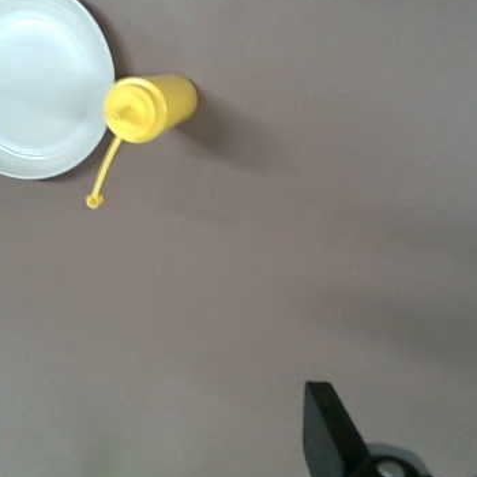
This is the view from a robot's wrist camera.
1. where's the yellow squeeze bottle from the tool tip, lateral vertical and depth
left: 0.018 m; up: 0.101 m; forward: 0.219 m
